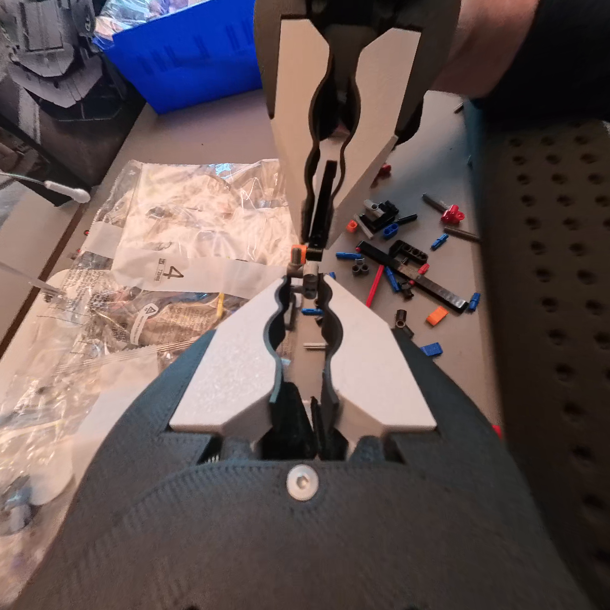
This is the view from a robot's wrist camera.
Question: Quick sanity check: the dark studded mat at (544,297) more than 10 inches out from the camera?
Answer: nope

Question: Quick sanity check: the bench at (204,132) more than 20 inches out from the camera?
Answer: nope

Question: Quick sanity check: the spot at pixel (13,434) more than 20 inches out from the camera?
Answer: nope

Question: Quick sanity check: the grey connector at (311,276) more than 10 inches out from the camera?
Answer: nope

